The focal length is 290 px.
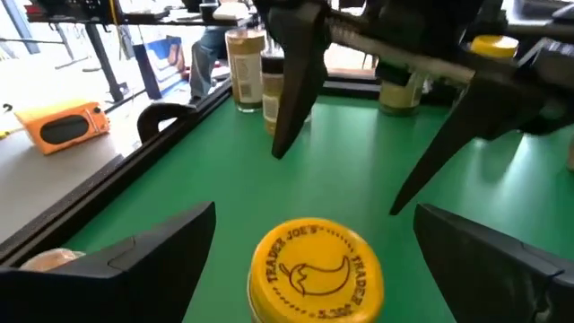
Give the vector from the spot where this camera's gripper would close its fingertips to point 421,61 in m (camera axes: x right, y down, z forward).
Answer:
(0.061, -0.074, 0.045)

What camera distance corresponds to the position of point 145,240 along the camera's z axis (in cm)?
7.1

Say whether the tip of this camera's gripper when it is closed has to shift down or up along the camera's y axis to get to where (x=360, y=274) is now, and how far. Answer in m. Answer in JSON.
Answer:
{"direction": "down", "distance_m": 0.018}

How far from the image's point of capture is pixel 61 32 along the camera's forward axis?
2.96 metres

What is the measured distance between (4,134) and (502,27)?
288.2cm

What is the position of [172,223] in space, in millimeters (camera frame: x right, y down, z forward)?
(-33, 17, 82)

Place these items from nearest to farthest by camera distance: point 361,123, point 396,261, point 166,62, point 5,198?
point 396,261
point 361,123
point 5,198
point 166,62

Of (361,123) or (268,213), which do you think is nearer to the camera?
(268,213)

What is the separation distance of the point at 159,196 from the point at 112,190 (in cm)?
4.7

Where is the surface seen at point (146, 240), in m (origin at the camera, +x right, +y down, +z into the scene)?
(-0.035, 0.019, 0.071)

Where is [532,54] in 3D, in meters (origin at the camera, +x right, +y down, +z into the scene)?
(0.107, -0.049, 0.127)

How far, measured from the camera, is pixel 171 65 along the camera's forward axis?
9.141 ft

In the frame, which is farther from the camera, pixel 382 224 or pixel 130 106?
pixel 130 106

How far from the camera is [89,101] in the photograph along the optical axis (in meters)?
2.02

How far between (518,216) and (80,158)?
2.20 meters

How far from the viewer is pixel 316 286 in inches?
3.76

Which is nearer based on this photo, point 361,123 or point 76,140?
point 361,123

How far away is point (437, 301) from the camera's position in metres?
0.20

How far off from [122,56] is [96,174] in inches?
68.28

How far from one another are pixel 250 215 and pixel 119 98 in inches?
109.68

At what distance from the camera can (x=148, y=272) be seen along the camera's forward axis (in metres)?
0.07

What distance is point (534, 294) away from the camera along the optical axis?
0.197 ft

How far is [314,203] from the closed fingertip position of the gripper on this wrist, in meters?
0.17

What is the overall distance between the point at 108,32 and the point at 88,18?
912 mm

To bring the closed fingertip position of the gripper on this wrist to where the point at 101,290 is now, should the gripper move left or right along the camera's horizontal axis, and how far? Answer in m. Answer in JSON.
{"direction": "left", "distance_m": 0.043}

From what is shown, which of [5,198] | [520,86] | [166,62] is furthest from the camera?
[166,62]

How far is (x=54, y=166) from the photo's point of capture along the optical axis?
5.775 ft
